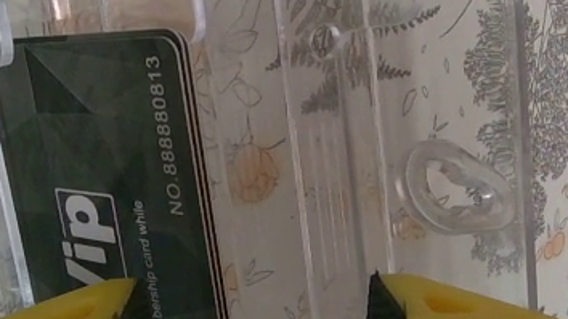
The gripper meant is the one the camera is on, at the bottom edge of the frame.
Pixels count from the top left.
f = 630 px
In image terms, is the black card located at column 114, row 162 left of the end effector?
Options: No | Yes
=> Yes
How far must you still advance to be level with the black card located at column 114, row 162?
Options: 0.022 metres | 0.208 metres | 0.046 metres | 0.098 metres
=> 0.022 metres
